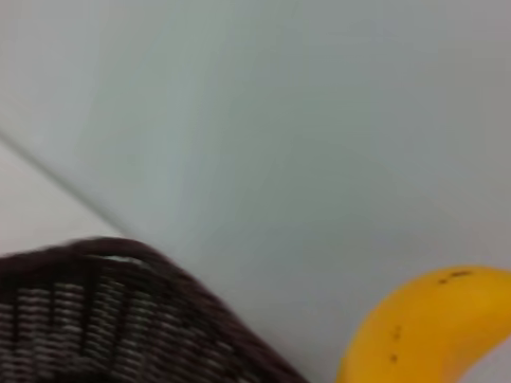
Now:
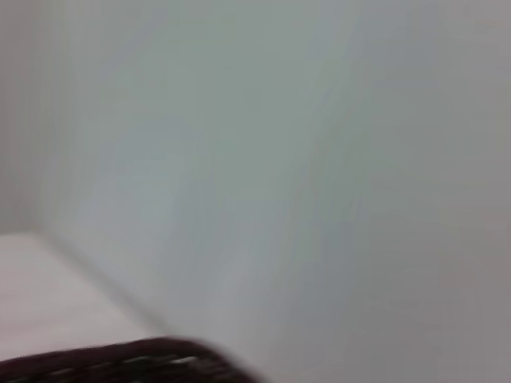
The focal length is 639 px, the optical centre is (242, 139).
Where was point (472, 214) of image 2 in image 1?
[359, 131]
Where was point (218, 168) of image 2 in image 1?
[112, 71]
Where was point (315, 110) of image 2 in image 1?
[212, 18]
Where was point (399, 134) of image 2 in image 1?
[294, 49]
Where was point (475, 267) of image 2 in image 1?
[359, 180]
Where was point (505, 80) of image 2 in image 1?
[398, 2]
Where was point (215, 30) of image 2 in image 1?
out of view
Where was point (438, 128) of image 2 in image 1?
[332, 46]
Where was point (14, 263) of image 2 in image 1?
out of view
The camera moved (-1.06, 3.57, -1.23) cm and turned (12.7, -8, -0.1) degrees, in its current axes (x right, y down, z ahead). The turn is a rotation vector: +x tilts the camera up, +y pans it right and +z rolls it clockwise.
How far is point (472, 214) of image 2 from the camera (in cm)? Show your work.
Same point in image 1: (359, 131)
Lens distortion: small
With the camera's turn undone = (359, 131) rotated by (-12.7, 8, 0.1) degrees = (458, 278)
Disparity in y = 278 - 214 = 64 px
Pixels from centre = 278 - 139 = 139 px
Depth = (focal length * move down - pixels from centre * move ahead) / disparity = (639 * 3.57 - 139 * (-1.23)) / 64 = (2281.23 - (-170.97)) / 64 = 2452.2 / 64 = 38.3 cm
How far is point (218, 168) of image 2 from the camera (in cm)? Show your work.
Same point in image 1: (112, 71)
Lens distortion: small
With the camera's turn undone = (112, 71) rotated by (-12.7, 8, 0.1) degrees = (203, 213)
Disparity in y = 213 - 168 = 45 px
Pixels from centre = 213 - 139 = 74 px
Depth = (focal length * move down - pixels from centre * move ahead) / disparity = (639 * 3.57 - 74 * (-1.23)) / 45 = (2281.23 - (-91.02)) / 45 = 2372.25 / 45 = 52.7 cm
